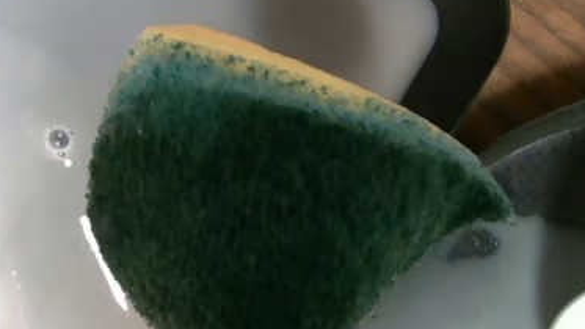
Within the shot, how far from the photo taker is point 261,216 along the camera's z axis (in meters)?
0.07

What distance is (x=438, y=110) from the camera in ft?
0.66

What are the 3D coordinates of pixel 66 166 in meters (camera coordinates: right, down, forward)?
(-0.093, 0.001, 0.204)

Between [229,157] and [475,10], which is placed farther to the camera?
[475,10]

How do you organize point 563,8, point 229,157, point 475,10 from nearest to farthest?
point 229,157 < point 475,10 < point 563,8

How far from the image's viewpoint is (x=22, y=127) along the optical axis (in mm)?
198

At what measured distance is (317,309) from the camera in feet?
0.23

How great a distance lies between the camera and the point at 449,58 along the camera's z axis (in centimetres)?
20.5

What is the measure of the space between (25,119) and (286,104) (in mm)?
168

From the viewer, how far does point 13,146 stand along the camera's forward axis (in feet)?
0.65

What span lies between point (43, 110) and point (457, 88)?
0.16 m

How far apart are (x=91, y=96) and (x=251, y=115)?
0.15 m

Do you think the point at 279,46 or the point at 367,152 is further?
the point at 279,46

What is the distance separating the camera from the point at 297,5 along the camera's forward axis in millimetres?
199

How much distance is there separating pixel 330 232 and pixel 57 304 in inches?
7.61

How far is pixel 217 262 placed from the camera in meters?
0.07

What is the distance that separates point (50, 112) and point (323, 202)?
16.7 centimetres

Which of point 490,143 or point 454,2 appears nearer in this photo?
point 454,2

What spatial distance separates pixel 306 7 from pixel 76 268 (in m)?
0.15

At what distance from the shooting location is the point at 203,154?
0.07m

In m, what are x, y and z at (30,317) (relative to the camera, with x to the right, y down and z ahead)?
(-0.118, 0.069, 0.217)

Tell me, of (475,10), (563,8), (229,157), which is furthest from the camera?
(563,8)

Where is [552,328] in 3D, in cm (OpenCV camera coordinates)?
(11.1, 7.1, 22.4)
